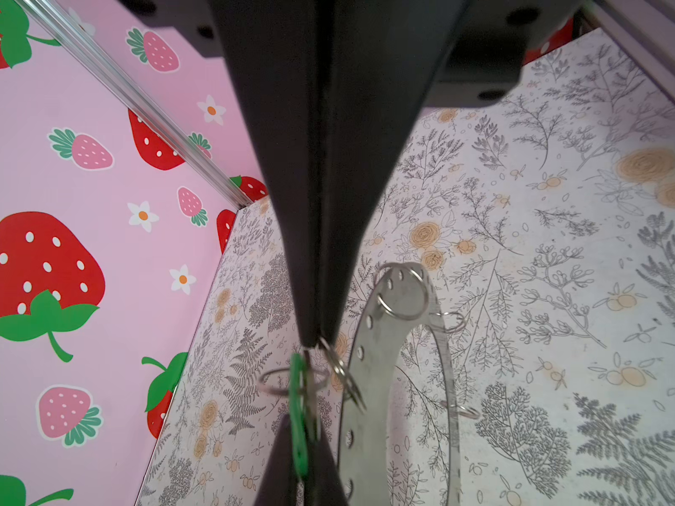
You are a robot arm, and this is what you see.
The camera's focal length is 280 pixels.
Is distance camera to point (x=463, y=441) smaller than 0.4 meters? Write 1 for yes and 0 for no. 1
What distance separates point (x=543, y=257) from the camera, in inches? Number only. 12.2
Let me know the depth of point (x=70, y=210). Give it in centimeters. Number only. 44.0
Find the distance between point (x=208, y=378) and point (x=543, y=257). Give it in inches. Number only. 19.4
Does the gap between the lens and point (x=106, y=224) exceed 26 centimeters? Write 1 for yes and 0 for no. 1
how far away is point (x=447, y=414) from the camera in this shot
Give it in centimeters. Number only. 26.7
